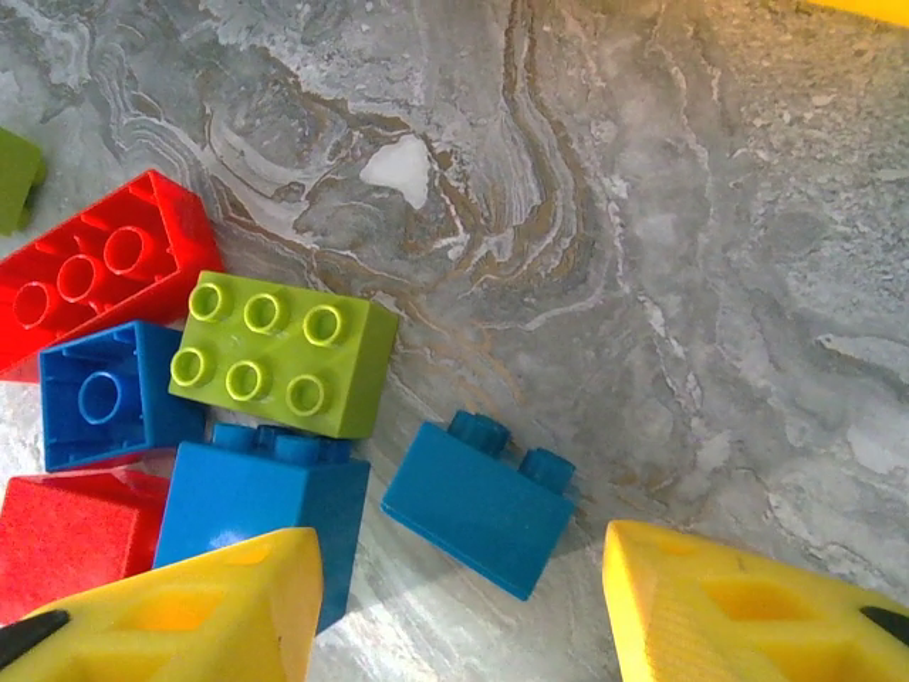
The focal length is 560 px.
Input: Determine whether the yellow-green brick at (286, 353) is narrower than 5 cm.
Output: Yes.
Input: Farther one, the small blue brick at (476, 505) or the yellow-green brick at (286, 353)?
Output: yellow-green brick
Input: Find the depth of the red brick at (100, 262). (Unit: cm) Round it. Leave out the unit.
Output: 15
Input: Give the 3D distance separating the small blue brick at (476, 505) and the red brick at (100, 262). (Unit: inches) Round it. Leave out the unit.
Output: 5
